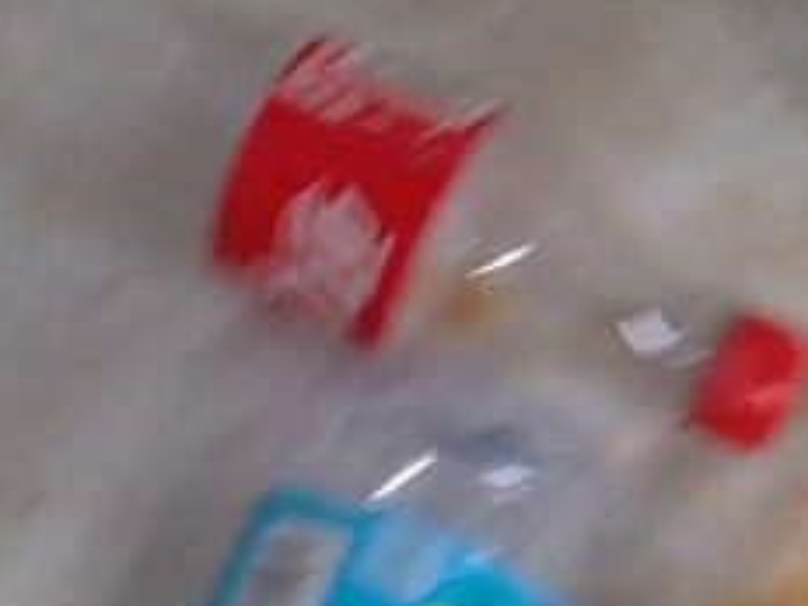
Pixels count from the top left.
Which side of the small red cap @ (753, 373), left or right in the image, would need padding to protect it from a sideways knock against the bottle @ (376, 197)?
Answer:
left
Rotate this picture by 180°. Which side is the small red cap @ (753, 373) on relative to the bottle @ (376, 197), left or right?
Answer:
left
